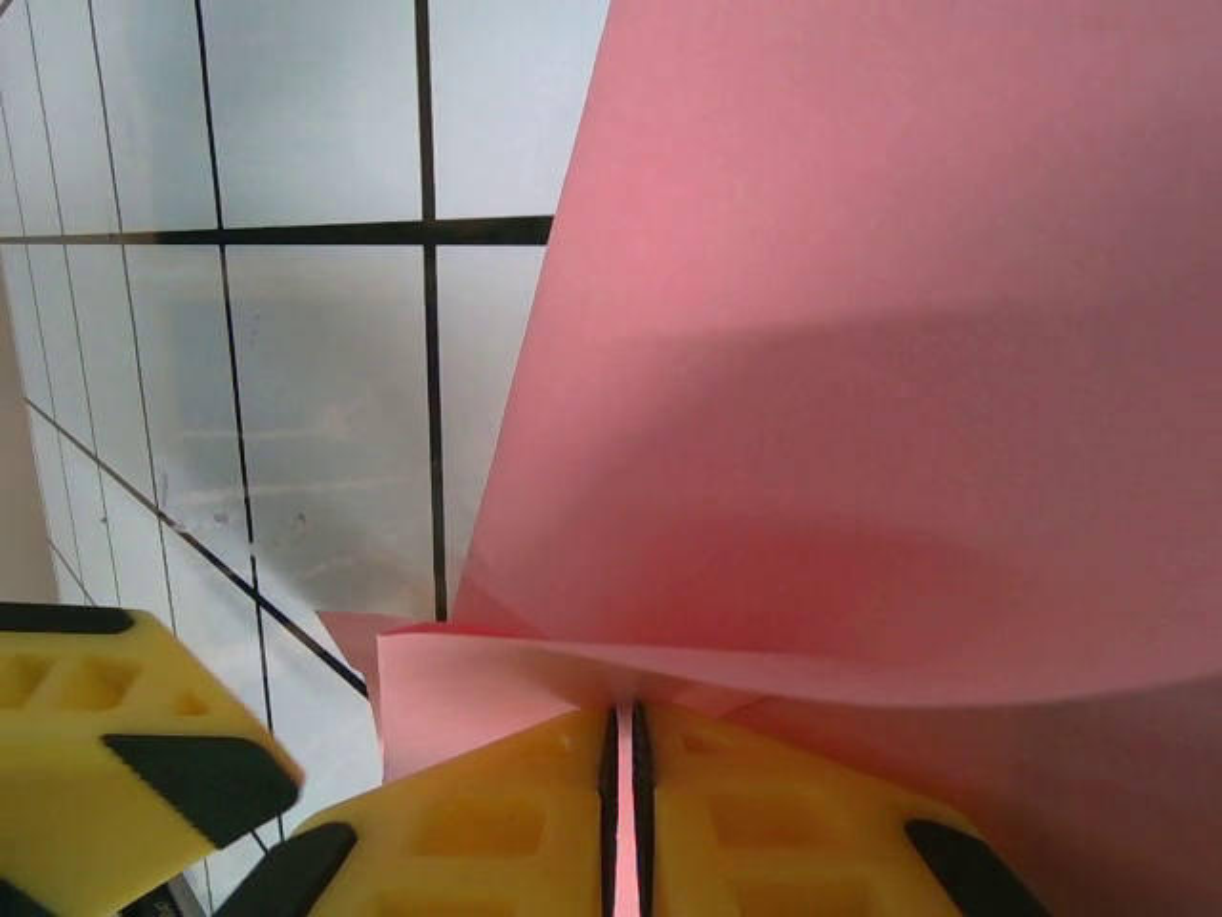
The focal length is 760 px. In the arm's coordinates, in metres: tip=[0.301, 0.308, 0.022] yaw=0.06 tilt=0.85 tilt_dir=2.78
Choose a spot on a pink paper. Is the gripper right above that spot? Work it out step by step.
Pink paper: at (867, 386)
Where the gripper would land: (675, 720)
Error right in the image ≈ 0.027 m
Error up in the image ≈ 0.043 m
Image right, in the arm's axes = (cos(yaw), sin(yaw)) = (cos(0.06), sin(0.06)) = (0.998, 0.060)
Image up, in the arm's axes = (-sin(yaw), cos(yaw)) = (-0.060, 0.998)
Move = error right · image right + error up · image up = 0.027 · (0.998, 0.060) + 0.043 · (-0.060, 0.998) = (0.024, 0.045) m
New position = tip + move = (0.301, 0.308) + (0.024, 0.045) = (0.325, 0.353) m
Length of the move = √(0.024² + 0.045²) = 0.051 m
Lined up (within 0.02 m)? 0.051 ≥ 0.02, so no
